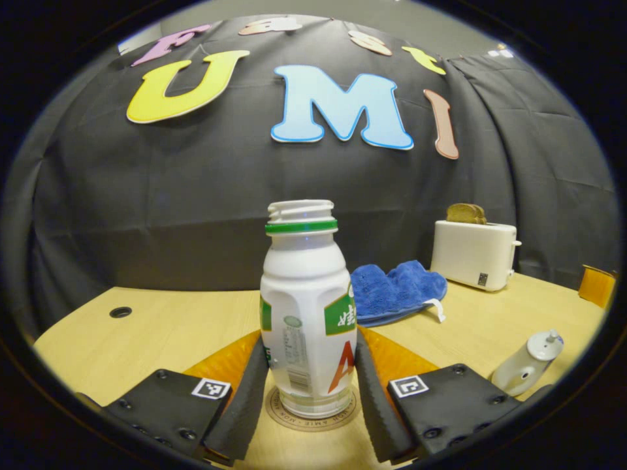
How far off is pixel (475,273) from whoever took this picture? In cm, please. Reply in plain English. 37.3cm from the camera.
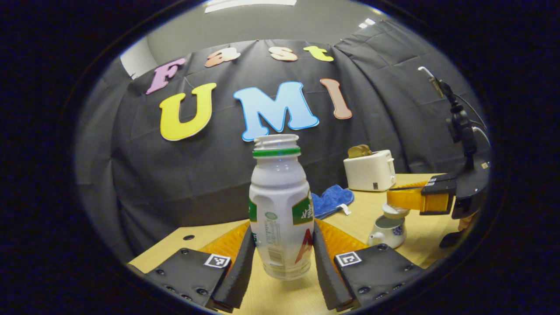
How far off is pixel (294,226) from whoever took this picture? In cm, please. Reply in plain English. 9.3cm from the camera.
